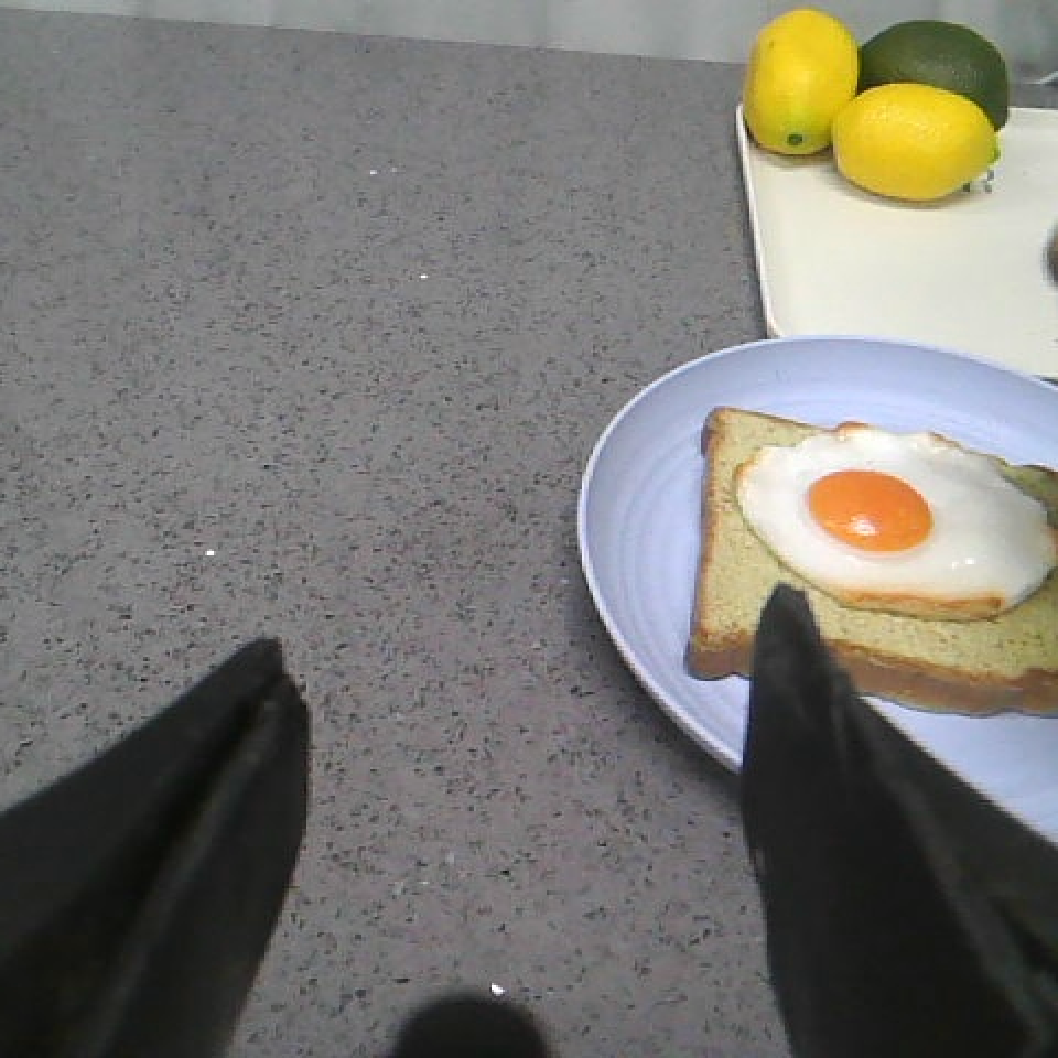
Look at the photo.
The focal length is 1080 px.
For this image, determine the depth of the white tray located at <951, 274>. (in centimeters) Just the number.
53.5

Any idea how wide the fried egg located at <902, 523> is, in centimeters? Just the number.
10.4

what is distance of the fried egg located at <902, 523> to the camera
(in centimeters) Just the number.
35.4

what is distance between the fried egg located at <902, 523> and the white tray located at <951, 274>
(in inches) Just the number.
9.0

